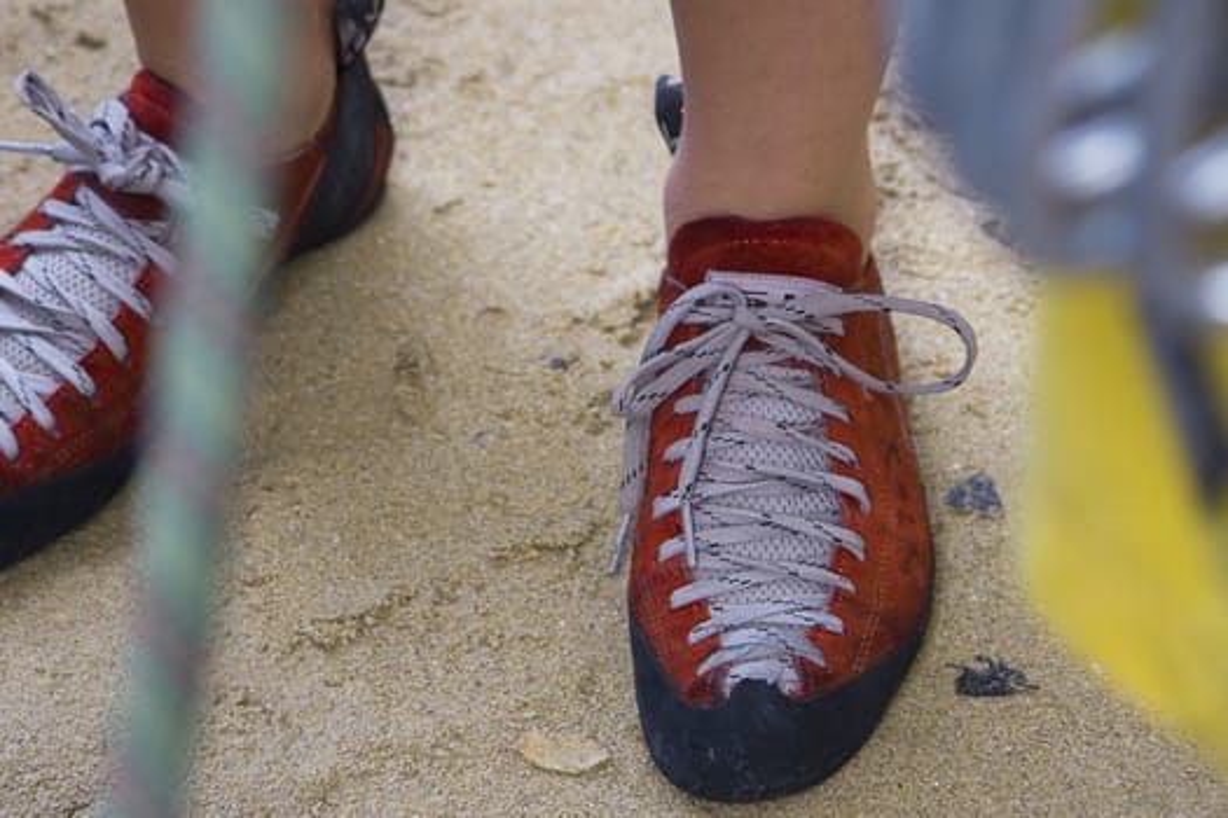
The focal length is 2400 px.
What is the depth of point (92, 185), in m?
0.885
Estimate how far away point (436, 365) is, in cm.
91.8
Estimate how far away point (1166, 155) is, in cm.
44.6
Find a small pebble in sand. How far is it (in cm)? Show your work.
Position in the image: (562, 753)
Edges: (520, 746), (609, 758)
Apparent span = sqrt((609 - 520)^2 + (758 - 746)^2) = 90 px
Physical span ≈ 2.9 cm
Distance from the camera = focal length * physical span / apparent span = 2400 * 2.9 / 90 = 77.3 cm
